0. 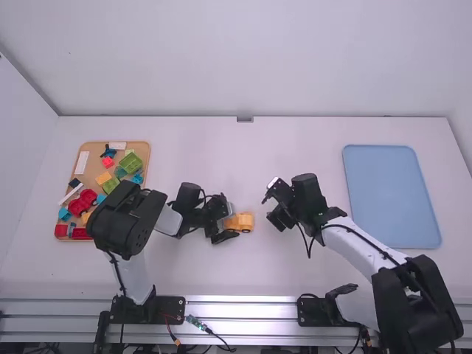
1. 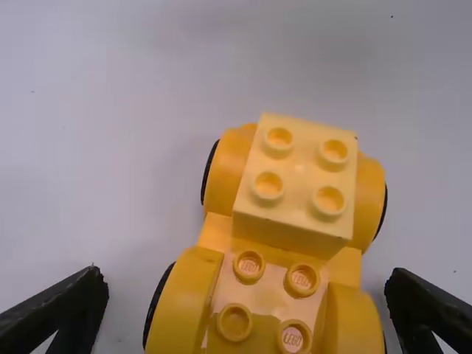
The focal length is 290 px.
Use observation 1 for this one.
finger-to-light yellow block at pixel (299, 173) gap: 0.042 m.
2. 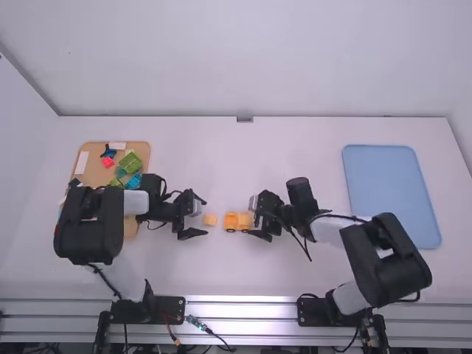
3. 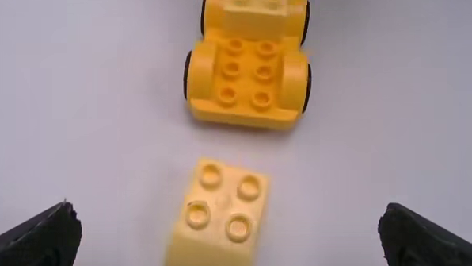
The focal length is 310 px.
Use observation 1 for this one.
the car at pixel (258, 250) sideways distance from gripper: Right 0.004 m.
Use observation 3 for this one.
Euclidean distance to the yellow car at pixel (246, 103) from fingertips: 0.063 m.
